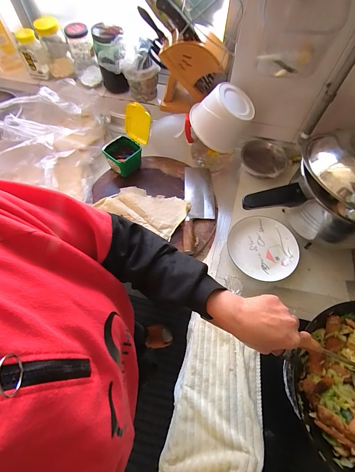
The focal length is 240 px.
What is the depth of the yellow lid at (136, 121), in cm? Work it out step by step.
Endpoints: (139, 103), (136, 142)
Actual size ≈ 11.8 cm
Size in pixels = √((139 − 136)² + (142 − 103)²) = 39 px
Depth = focal length × actual size / size in pixels = 240 × 11.8 / 39 = 72.6 cm
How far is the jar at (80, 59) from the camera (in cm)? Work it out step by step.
Endpoints: (73, 22), (92, 88)
Actual size ≈ 23.0 cm
Size in pixels = √((92 − 73)² + (88 − 22)²) = 69 px
Depth = focal length × actual size / size in pixels = 240 × 23.0 / 69 = 80.0 cm
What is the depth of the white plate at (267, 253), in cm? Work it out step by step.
Endpoints: (227, 250), (299, 250)
Actual size ≈ 20.9 cm
Size in pixels = 299 − 227 = 72 px
Depth = focal length × actual size / size in pixels = 240 × 20.9 / 72 = 69.7 cm
